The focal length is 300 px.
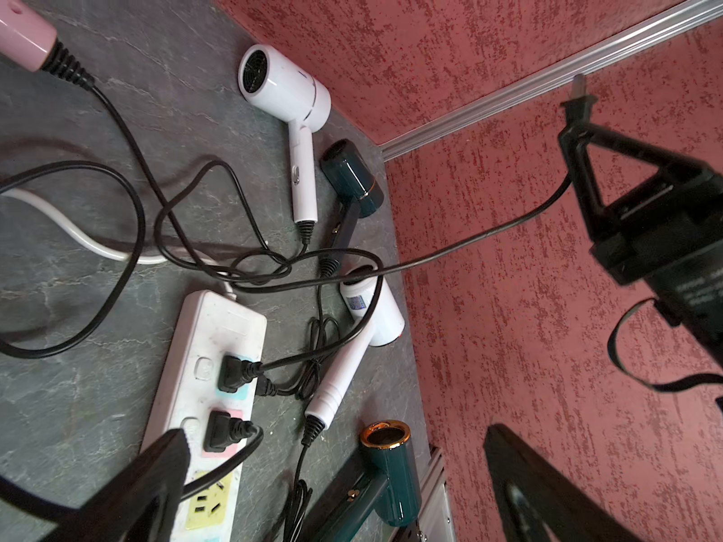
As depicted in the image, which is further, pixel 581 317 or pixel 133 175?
pixel 581 317

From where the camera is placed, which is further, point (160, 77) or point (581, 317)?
point (581, 317)

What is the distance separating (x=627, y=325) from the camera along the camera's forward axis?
24.41 inches

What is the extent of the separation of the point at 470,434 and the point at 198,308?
0.71 metres

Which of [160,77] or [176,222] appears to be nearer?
[176,222]

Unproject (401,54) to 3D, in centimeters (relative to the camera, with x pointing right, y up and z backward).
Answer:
(6.8, 35.4, -53.8)

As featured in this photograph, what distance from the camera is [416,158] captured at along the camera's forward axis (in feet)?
2.69

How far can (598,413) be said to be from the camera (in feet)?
2.09

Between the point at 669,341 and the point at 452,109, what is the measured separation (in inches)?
23.61

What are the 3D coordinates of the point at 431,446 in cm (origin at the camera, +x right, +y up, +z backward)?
(17.0, -41.1, -78.0)

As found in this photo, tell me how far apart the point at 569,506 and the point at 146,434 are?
0.847 ft

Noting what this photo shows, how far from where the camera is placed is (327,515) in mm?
379

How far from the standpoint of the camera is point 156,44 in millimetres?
281

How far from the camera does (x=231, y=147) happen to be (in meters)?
0.34

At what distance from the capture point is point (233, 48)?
14.76 inches

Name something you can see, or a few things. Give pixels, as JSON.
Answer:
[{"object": "cord", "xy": [469, 240]}]

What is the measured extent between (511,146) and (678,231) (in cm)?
60.1

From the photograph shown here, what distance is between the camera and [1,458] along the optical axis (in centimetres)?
15.3
